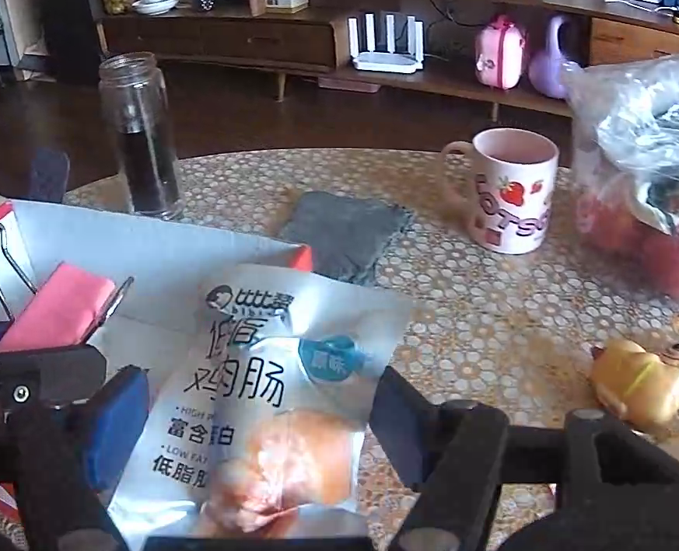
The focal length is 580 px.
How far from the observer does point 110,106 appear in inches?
20.03

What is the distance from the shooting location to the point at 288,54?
1.911 m

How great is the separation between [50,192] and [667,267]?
21.43 inches

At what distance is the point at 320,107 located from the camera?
1983 mm

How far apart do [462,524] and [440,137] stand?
1790mm

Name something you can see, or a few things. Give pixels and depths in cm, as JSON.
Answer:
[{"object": "white snack packet", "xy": [266, 381], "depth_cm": 13.5}, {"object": "box", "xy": [149, 256], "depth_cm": 40.8}, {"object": "yellow toy", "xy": [639, 392], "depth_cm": 33.7}]

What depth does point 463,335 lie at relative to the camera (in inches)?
17.41

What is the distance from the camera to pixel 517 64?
1.625m

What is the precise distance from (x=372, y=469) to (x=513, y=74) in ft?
5.143

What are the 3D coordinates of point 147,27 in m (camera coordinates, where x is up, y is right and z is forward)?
(1.003, -0.757, 2.097)

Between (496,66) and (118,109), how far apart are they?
140.0 centimetres

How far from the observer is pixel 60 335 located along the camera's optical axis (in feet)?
0.617

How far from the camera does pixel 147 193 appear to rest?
1.854ft

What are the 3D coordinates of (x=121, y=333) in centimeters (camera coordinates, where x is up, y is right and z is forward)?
(-4.9, -17.5, 44.6)

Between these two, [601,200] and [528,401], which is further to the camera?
[601,200]

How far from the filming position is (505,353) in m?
0.424

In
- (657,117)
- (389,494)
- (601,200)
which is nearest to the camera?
(389,494)

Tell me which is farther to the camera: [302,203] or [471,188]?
[302,203]
